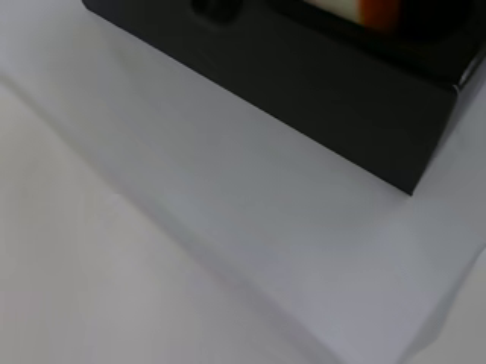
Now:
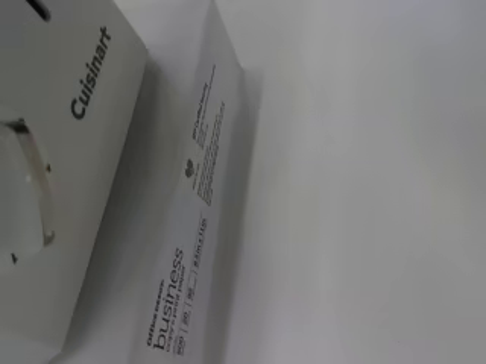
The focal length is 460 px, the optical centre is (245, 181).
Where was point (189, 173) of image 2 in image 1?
out of view
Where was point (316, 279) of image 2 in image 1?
out of view
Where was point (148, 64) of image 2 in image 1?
out of view
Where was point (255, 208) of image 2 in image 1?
out of view
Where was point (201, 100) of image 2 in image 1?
out of view
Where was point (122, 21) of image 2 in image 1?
out of view
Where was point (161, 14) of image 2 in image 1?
out of view
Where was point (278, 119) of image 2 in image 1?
out of view
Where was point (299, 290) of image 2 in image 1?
out of view
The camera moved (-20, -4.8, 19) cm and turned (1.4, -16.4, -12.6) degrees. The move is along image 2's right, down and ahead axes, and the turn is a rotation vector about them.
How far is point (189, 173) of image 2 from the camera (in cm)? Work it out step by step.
In image 1: out of view, so can't triangulate
Depth: about 21.0 cm
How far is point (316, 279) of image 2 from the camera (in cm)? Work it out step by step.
In image 1: out of view, so can't triangulate
Depth: about 21.7 cm
